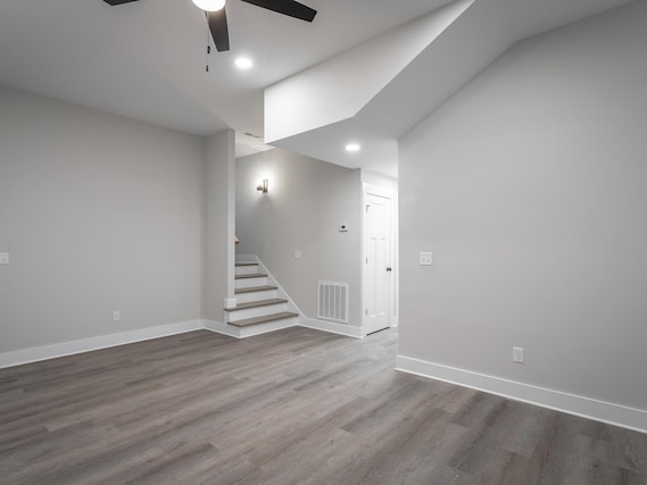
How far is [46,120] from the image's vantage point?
4.01 metres

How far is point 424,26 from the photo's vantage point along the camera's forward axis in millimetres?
2785

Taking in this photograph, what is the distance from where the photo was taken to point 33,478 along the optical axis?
1.91 m

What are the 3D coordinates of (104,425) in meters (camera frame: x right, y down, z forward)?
(-1.59, 1.33, 2.52)

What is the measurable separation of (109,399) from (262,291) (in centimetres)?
305

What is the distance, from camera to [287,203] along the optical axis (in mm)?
6037

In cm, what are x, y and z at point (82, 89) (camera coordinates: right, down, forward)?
(-268, -170, 386)

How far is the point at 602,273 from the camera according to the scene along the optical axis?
9.03ft

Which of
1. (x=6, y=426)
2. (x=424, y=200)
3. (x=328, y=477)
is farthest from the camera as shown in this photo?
(x=424, y=200)

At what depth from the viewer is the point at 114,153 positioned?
15.1 feet

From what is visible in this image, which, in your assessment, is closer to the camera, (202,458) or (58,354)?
(202,458)

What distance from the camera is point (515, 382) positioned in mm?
3102

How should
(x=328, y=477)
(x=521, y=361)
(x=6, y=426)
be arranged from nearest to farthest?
(x=328, y=477) → (x=6, y=426) → (x=521, y=361)

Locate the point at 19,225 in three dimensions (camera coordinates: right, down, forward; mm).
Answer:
(-3365, -189, 3816)

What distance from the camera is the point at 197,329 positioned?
5.45 metres

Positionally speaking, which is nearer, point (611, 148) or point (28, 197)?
point (611, 148)

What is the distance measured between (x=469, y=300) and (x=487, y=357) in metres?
0.51

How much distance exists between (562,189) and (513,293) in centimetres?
92

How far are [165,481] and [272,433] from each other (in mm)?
740

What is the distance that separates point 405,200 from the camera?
12.4ft

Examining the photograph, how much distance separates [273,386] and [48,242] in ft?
10.3

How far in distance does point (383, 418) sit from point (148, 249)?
389 centimetres
